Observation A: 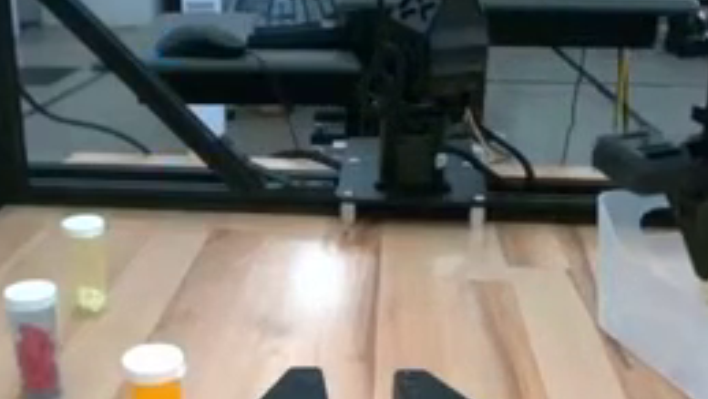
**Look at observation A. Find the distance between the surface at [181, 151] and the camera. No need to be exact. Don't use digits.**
Eighty-eight centimetres.

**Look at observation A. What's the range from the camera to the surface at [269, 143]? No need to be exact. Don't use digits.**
One hundred one centimetres.

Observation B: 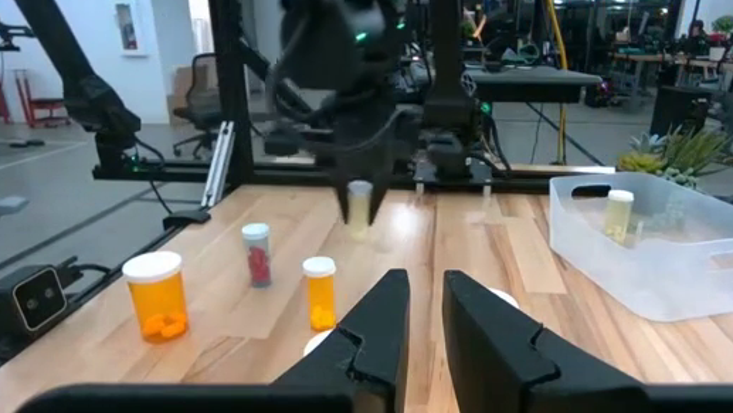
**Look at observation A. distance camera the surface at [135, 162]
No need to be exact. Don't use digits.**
Eighty-three centimetres.

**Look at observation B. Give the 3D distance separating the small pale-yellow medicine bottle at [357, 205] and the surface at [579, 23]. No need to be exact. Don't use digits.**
Four hundred forty-eight centimetres.

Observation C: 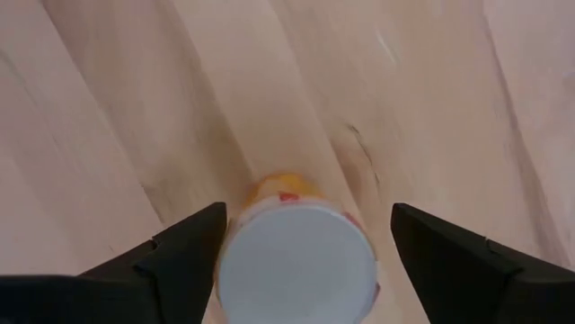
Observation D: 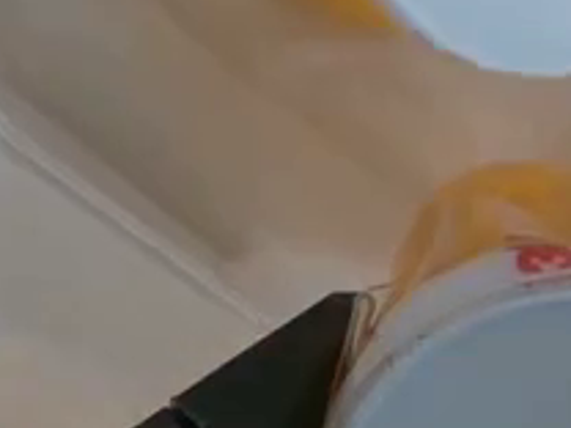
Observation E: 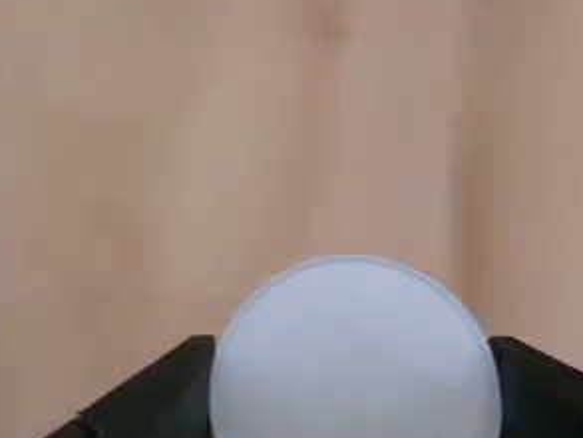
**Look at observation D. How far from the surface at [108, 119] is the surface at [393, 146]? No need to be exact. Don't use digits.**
Five centimetres.

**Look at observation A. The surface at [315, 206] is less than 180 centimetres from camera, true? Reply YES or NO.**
YES.

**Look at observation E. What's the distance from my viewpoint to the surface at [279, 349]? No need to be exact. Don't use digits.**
Ten centimetres.

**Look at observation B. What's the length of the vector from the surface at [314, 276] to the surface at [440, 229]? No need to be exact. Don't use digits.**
Twenty-six centimetres.

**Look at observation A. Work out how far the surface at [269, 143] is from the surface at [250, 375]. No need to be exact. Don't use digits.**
Fifty-four centimetres.

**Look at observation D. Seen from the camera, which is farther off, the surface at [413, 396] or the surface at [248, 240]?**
The surface at [248, 240].

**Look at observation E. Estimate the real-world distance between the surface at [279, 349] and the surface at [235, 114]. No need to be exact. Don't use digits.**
Thirteen centimetres.

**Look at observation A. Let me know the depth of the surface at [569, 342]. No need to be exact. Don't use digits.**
Fifty-four centimetres.

